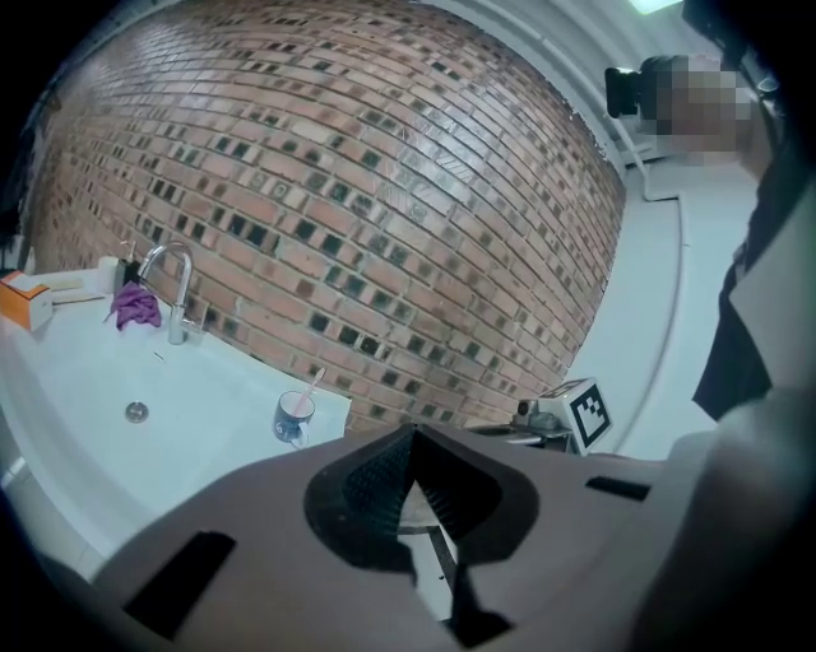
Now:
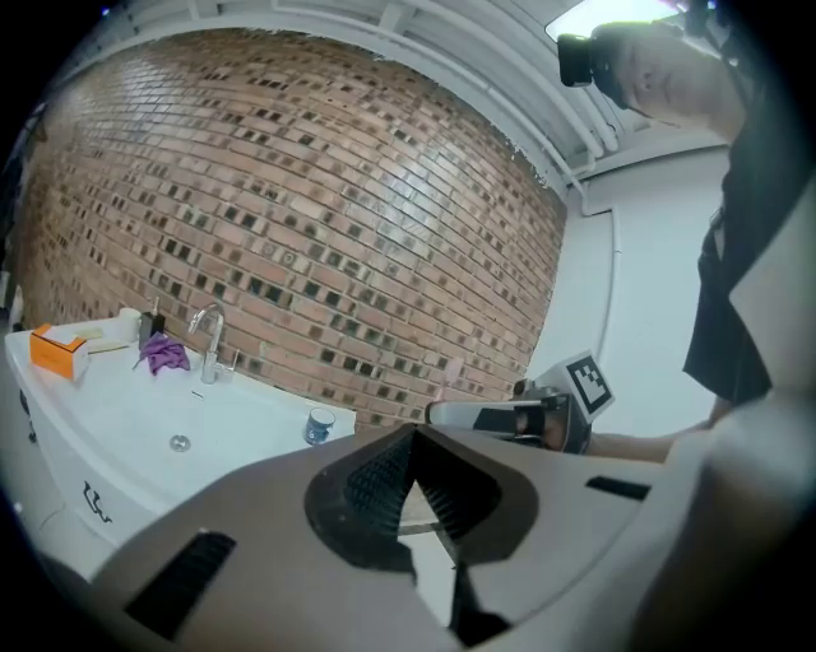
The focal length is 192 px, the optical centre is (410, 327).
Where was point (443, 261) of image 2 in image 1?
[488, 213]
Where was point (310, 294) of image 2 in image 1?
[302, 237]
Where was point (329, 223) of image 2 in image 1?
[338, 148]
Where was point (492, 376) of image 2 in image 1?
[530, 374]
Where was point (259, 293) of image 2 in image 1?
[240, 234]
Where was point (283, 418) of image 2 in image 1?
[255, 395]
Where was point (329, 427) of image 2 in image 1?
[305, 420]
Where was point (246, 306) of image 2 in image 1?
[225, 250]
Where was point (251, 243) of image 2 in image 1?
[240, 175]
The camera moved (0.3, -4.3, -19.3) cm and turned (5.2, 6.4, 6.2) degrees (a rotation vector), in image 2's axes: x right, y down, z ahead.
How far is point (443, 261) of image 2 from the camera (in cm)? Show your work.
Same point in image 1: (488, 213)
Lens distortion: too large to triangulate
Estimated depth ≈ 73.1 cm
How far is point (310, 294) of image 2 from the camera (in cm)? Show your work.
Same point in image 1: (302, 237)
Lens distortion: too large to triangulate
Estimated depth ≈ 57.7 cm
